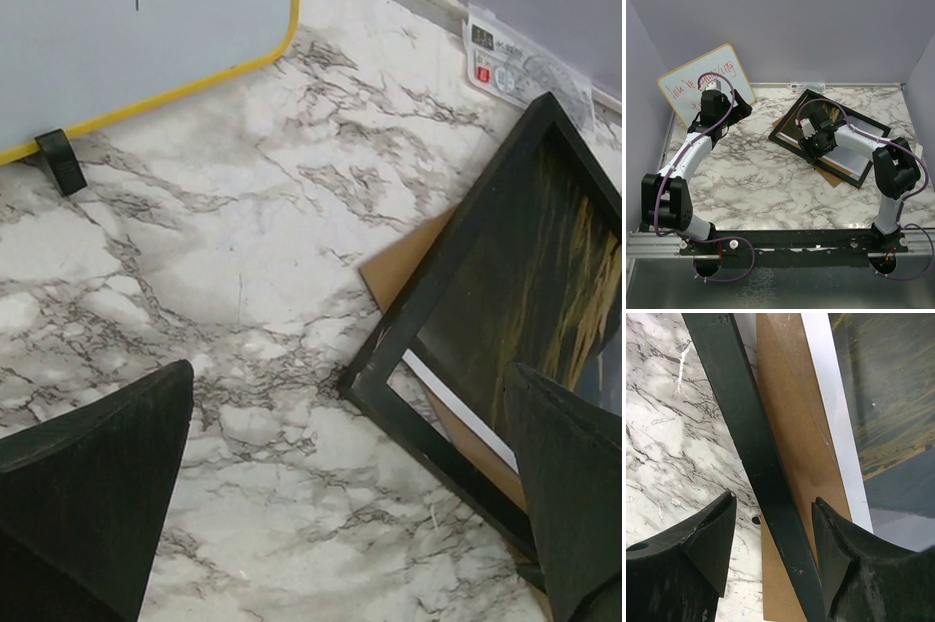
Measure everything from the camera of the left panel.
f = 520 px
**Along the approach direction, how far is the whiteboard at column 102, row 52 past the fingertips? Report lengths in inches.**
6.7 inches.

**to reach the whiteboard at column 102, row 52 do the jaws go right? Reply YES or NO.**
NO.

